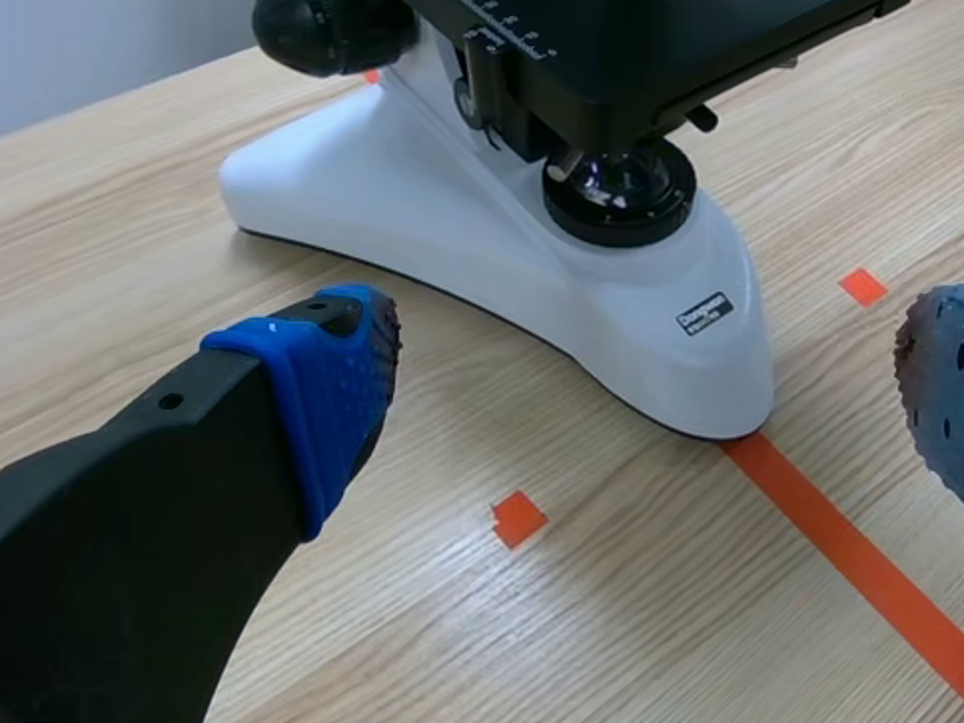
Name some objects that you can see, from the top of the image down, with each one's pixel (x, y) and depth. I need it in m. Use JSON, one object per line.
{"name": "orange tape square", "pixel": [861, 284], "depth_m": 0.407}
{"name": "orange tape square", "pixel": [517, 518], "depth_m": 0.327}

